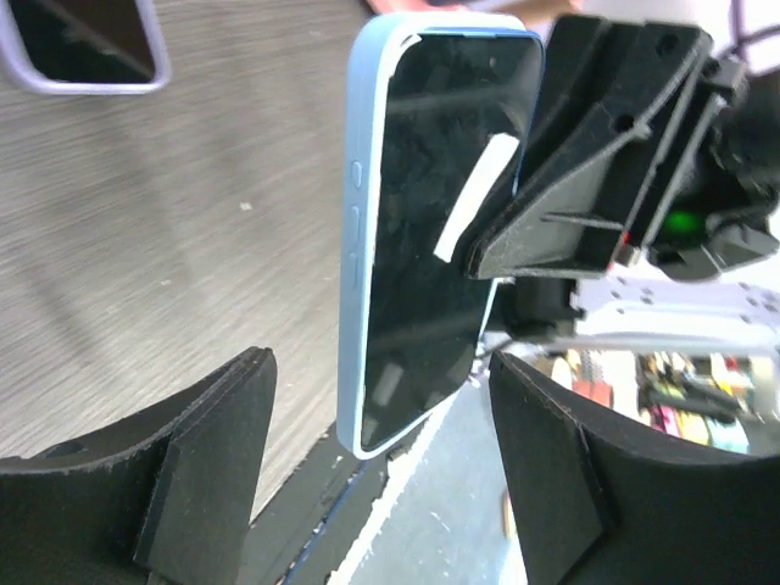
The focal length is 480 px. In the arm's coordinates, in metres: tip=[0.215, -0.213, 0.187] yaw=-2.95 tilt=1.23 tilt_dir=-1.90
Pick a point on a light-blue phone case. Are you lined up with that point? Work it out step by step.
Light-blue phone case: at (380, 45)
Where the gripper would land if lowered vertically: (363, 353)
Gap right in the picture ≈ -0.039 m (measured in the arm's xy plane; from this camera angle, the point appears right of the landing spot)
Gap up in the picture ≈ 0.071 m
Picture right, in the arm's axes = (cos(yaw), sin(yaw)) = (cos(-2.95), sin(-2.95)) = (-0.982, -0.190)
Picture up, in the arm's axes = (-sin(yaw), cos(yaw)) = (0.190, -0.982)
Move = gap right × picture right + gap up × picture up = -0.039 × (-0.982, -0.190) + 0.071 × (0.190, -0.982) = (0.052, -0.062) m
Goal = tip + move = (0.215, -0.213) + (0.052, -0.062) = (0.267, -0.275) m
Length of the move = √(0.052² + (-0.062)²) = 0.081 m
Lined up (within 0.02 m)? 0.081 ≥ 0.02, so no
